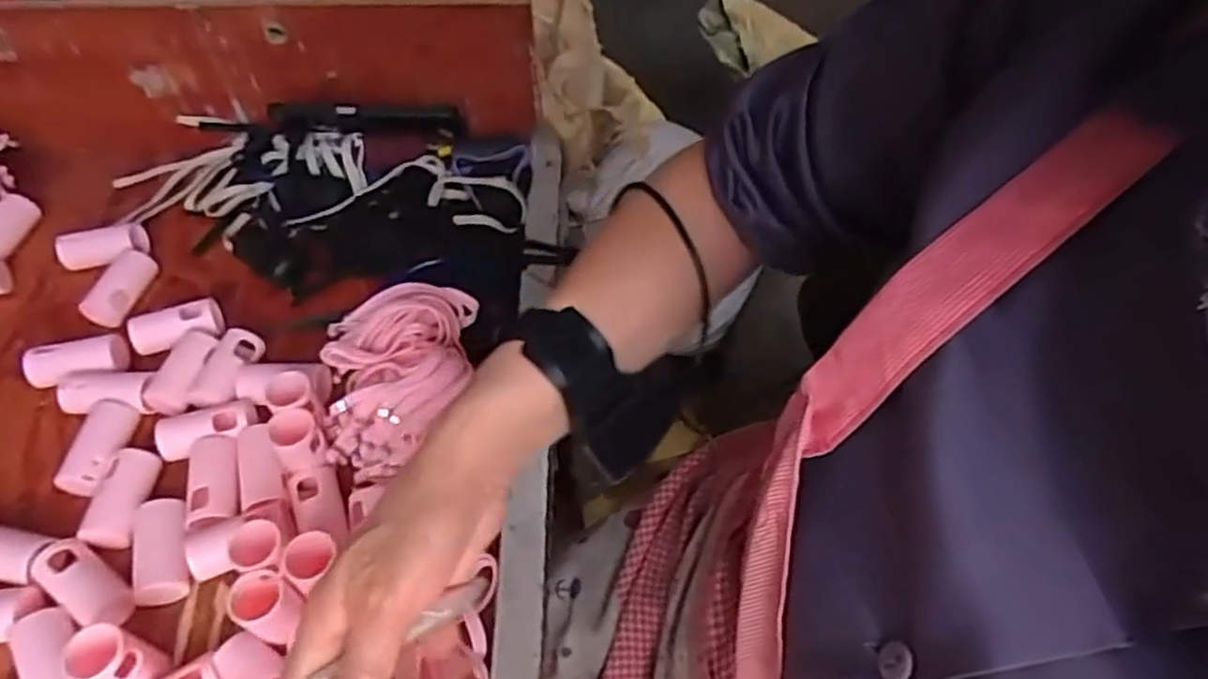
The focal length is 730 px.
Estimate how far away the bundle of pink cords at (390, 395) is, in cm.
53.2
